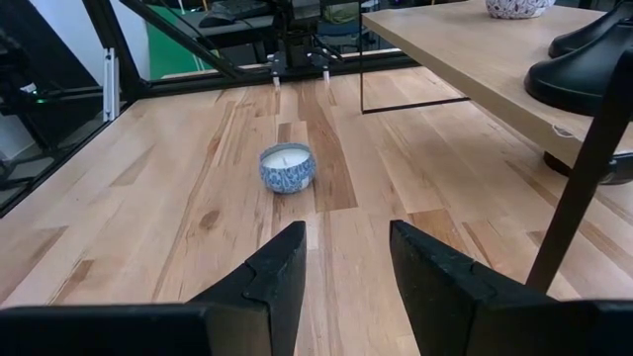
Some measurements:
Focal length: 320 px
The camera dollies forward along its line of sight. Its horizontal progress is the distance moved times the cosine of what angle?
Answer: around 34°
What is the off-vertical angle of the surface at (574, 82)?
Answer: around 73°
